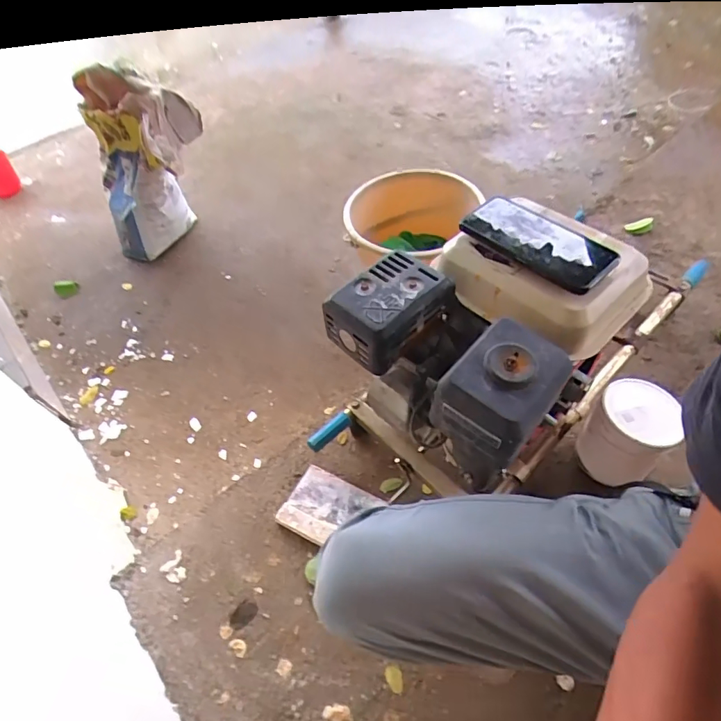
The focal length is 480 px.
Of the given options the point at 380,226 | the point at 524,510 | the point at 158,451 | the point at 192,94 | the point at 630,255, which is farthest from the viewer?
the point at 192,94

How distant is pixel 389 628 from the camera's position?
1.328 feet

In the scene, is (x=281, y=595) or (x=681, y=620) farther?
(x=281, y=595)

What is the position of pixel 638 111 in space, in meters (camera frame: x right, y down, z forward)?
(1.030, -0.922, 1.781)

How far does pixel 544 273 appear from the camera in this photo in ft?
1.791

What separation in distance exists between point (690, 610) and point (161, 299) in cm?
134.8

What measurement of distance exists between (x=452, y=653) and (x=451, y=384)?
0.238 metres

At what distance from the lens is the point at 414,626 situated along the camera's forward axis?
407 mm

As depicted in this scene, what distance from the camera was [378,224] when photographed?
1260mm

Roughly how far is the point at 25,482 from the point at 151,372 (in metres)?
0.352

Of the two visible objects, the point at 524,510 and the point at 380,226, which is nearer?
the point at 524,510

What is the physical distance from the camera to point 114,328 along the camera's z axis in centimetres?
129.7

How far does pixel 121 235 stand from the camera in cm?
141.7

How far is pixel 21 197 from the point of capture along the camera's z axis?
66.61 inches

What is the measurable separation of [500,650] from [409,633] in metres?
0.082

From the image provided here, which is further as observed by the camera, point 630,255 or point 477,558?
point 630,255

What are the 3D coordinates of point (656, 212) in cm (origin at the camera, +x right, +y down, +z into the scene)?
(70.3, -35.3, 114.4)

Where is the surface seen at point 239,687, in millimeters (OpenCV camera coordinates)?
(-161, 437, 644)

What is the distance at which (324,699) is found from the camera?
0.628 metres

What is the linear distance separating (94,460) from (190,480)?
0.770 ft

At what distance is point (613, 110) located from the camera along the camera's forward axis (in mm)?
1763

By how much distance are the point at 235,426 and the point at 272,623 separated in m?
0.496

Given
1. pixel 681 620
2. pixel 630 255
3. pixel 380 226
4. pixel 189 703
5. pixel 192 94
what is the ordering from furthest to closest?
pixel 192 94
pixel 380 226
pixel 189 703
pixel 630 255
pixel 681 620
